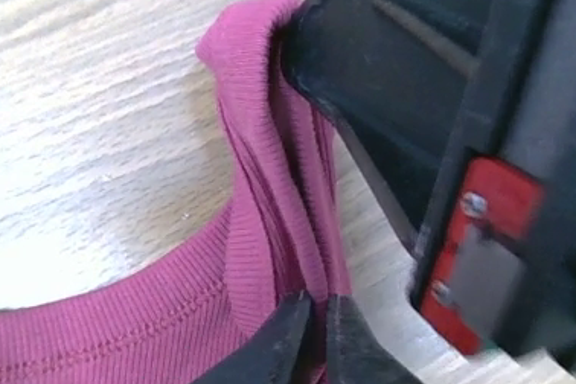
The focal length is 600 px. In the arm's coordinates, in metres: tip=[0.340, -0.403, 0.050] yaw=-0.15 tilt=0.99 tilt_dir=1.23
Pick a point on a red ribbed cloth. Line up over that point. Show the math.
Red ribbed cloth: pixel (121, 346)
Spot straight below the gripper: (320, 306)
Offset right in the picture ~ -0.049 m
Offset up in the picture ~ -0.011 m
Picture right, in the arm's axes = (cos(yaw), sin(yaw)) = (cos(-0.15), sin(-0.15)) = (0.989, -0.149)
Picture up, in the arm's axes = (-sin(yaw), cos(yaw)) = (0.149, 0.989)
Move = offset right * picture right + offset up * picture up = -0.049 * (0.989, -0.149) + (-0.011) * (0.149, 0.989) = (-0.050, -0.004) m
Target = tip + move = (0.340, -0.403) + (-0.050, -0.004) = (0.290, -0.407) m
Distance to move = sqrt((-0.050)**2 + (-0.004)**2) = 0.050 m
Lined up before moving (within 0.02 m)? 0.050 >= 0.02, so no
